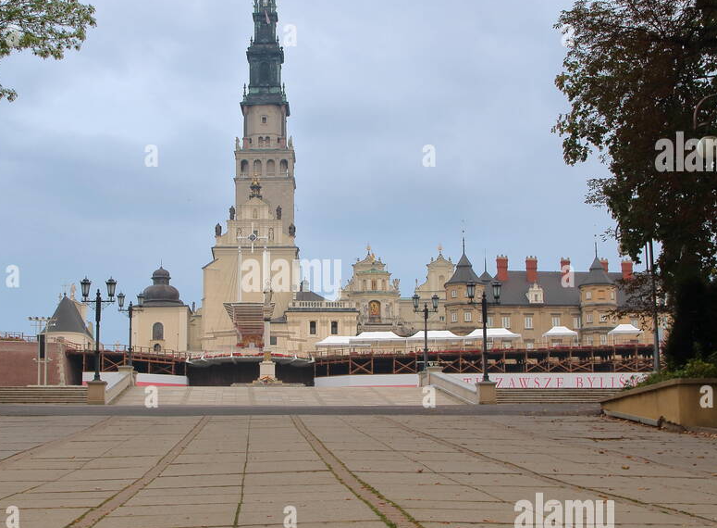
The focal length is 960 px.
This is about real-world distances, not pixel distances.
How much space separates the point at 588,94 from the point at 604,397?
49.4 feet

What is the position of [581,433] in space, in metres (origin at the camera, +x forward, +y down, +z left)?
(20.30, 3.57, -4.66)

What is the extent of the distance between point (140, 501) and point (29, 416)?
18.2 metres

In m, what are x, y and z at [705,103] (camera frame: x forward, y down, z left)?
(24.25, -3.87, -8.41)

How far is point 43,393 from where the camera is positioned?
3838 cm

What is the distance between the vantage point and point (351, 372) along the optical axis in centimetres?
7888

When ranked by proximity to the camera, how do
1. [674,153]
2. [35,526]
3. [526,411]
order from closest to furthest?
[35,526] < [674,153] < [526,411]

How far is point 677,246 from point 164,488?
688 inches

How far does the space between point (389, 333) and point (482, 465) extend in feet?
194

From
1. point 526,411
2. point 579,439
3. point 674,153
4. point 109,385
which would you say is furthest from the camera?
point 109,385

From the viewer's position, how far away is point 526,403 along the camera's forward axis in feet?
117

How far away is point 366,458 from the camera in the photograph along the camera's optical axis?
566 inches

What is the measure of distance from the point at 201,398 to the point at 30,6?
21.1 meters

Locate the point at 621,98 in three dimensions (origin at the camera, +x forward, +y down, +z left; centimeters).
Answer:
(2479, -410, -654)

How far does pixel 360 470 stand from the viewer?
12.6 metres

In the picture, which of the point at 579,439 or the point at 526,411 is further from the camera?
the point at 526,411

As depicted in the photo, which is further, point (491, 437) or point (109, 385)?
point (109, 385)

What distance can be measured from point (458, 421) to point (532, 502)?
15137mm

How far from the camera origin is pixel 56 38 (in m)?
24.4

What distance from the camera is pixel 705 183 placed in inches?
920

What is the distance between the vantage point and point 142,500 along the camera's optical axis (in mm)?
9828

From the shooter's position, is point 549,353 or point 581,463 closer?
point 581,463

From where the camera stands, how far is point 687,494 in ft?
35.3
